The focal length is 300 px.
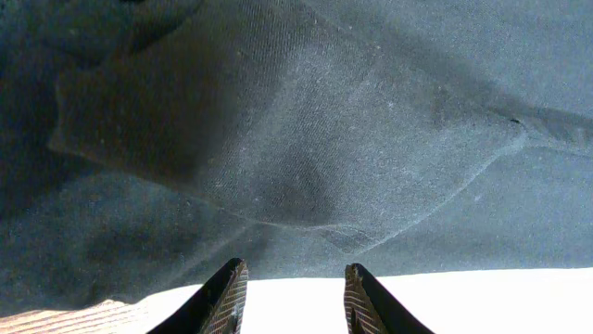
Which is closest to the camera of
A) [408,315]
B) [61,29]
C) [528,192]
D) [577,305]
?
[408,315]

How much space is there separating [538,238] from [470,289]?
0.067 meters

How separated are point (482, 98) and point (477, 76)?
1.4 cm

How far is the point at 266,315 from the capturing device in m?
0.172

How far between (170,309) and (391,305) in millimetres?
126

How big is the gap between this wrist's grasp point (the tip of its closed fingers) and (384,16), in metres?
0.113

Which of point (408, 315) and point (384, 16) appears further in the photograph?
point (384, 16)

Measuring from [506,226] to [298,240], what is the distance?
0.158 m

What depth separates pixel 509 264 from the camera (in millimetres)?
231

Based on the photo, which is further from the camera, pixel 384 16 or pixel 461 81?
pixel 461 81

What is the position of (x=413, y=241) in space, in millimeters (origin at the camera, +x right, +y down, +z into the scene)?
(72, 46, 187)

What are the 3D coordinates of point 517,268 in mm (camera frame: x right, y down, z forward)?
(175, 80, 237)

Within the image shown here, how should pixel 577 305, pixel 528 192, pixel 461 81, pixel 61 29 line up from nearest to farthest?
1. pixel 61 29
2. pixel 461 81
3. pixel 528 192
4. pixel 577 305

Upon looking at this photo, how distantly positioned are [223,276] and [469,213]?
175mm

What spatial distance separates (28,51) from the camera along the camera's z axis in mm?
95

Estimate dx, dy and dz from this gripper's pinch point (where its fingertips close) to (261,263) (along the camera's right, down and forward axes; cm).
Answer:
(-1.8, 1.5, 6.0)

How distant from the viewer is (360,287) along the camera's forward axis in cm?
7.4

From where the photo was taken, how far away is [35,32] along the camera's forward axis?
0.094 meters

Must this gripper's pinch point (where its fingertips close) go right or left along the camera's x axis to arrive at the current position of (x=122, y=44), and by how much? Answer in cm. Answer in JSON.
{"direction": "left", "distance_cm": 5.8}

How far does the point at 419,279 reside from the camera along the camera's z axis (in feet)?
0.666

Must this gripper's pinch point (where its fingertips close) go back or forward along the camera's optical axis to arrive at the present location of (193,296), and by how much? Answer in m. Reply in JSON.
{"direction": "back", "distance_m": 0.027}

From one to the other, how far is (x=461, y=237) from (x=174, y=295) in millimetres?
179

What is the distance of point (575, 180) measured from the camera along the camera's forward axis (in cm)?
21.8

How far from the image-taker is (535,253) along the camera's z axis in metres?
0.237

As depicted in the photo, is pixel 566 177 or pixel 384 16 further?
pixel 566 177

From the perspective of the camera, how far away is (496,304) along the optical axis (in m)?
0.247

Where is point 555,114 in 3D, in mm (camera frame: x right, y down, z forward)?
(162, -33, 187)
